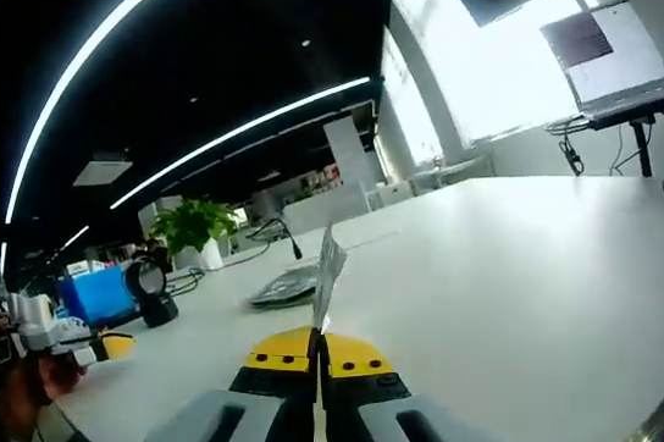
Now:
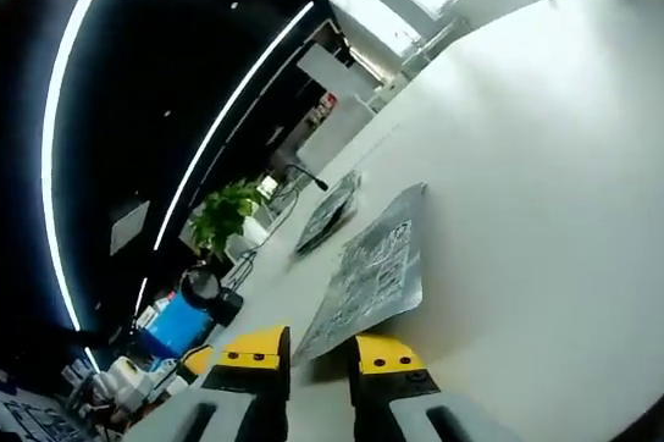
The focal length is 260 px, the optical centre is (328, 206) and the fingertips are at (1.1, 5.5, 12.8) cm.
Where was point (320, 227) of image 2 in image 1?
[285, 294]
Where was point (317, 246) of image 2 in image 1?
[275, 309]
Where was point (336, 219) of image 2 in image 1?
[304, 295]
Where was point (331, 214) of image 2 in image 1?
[302, 288]
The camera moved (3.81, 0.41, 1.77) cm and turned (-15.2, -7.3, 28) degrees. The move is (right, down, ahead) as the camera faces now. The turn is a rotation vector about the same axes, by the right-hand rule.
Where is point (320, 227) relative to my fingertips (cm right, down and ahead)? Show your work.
In image 1: (285, 294)
Lens distortion: small
With the camera's turn undone = (285, 294) rotated by (15.2, 7.3, -28) degrees = (346, 226)
Disparity in x = 346 - 320 = 26 px
Pixels from centre = 346 - 328 = 18 px
Depth = (focal length × move right - pixels from centre × move ahead) / disparity = (260 × 3.81 - 18 × 1.77) / 26 = (990.6 - 31.86) / 26 = 958.74 / 26 = 36.9 cm
Right of the camera = (x - centre x) × depth / focal length = (320 - 328) × 36.9 / 260 = -1.1 cm
Down from the camera = (y - centre y) × depth / focal length = (227 - 206) × 36.9 / 260 = 3.0 cm
From the fingertips = (right, down, depth) - fingertips = (-1.1, 3.0, 36.9) - (1.1, 5.5, 12.8) = (-2.2, -2.5, 24.1) cm
Between the fingers? no
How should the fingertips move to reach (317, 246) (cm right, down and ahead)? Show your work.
In image 1: (275, 309)
Lens distortion: small
With the camera's turn undone = (275, 309) rotated by (15.2, 7.3, -28) degrees = (345, 241)
Disparity in x = 345 - 317 = 28 px
Pixels from centre = 345 - 328 = 17 px
Depth = (focal length × move right - pixels from centre × move ahead) / disparity = (260 × 3.81 - 17 × 1.77) / 28 = (990.6 - 30.09) / 28 = 960.51 / 28 = 34.3 cm
Right of the camera = (x - centre x) × depth / focal length = (317 - 328) × 34.3 / 260 = -1.5 cm
Down from the camera = (y - centre y) × depth / focal length = (246 - 206) × 34.3 / 260 = 5.3 cm
From the fingertips = (right, down, depth) - fingertips = (-1.5, 5.3, 34.3) - (1.1, 5.5, 12.8) = (-2.6, -0.2, 21.5) cm
Between the fingers? no
